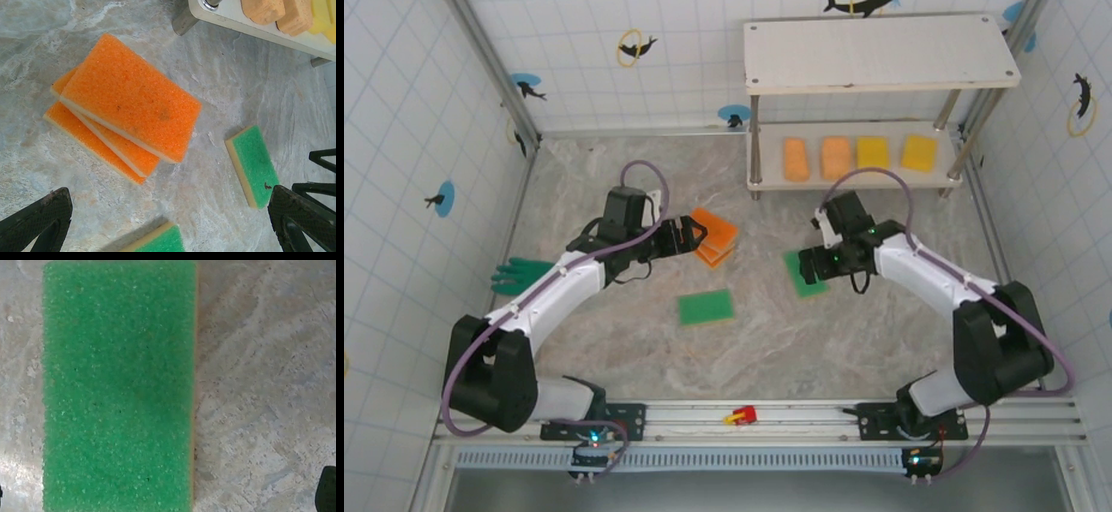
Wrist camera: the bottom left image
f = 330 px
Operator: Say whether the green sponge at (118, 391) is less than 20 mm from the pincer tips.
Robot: no
